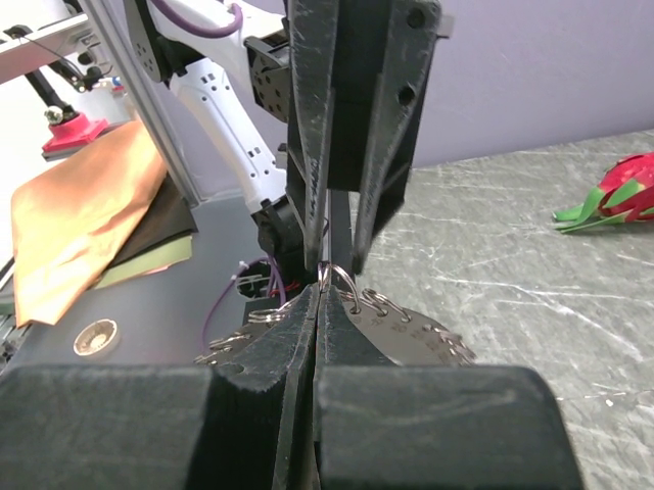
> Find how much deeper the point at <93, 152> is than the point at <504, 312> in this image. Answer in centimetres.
The extra depth of the point at <93, 152> over the point at <504, 312> is 40.1 cm.
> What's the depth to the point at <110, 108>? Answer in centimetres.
The depth at the point at <110, 108> is 128.9 cm.
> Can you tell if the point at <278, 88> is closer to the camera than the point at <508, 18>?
Yes
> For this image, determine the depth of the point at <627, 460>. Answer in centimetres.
The point at <627, 460> lies at roughly 36.6 cm from the camera.
